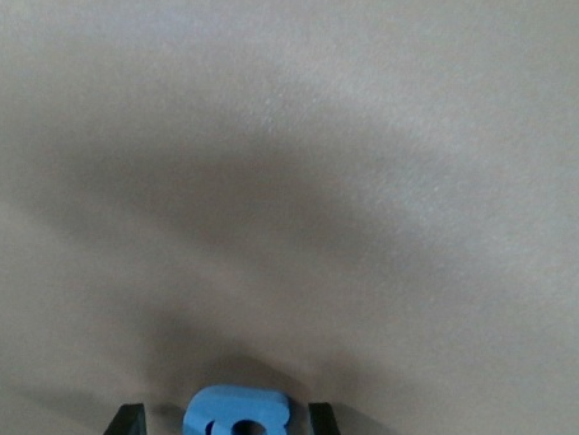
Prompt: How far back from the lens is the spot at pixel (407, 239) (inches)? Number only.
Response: 5.7

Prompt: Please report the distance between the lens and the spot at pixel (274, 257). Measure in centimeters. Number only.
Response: 14.7

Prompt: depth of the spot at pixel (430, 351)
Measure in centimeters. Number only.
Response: 14.9

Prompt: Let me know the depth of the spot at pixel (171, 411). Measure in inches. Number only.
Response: 6.0

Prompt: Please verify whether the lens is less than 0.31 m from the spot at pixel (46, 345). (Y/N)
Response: Y

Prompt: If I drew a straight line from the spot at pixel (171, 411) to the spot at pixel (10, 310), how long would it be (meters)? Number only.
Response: 0.060

